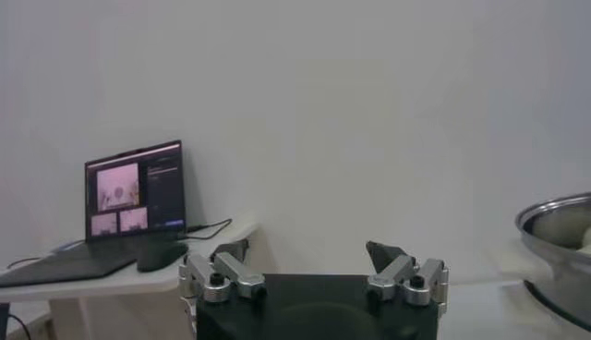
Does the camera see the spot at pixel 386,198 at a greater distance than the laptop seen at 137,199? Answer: no
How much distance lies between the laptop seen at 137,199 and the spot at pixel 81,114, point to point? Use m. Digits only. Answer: 0.366
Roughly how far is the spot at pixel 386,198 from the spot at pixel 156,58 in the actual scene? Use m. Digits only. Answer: 0.746
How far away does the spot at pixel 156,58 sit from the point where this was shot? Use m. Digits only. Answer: 0.876
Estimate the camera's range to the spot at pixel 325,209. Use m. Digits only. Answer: 0.751
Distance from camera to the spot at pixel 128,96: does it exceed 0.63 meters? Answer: yes
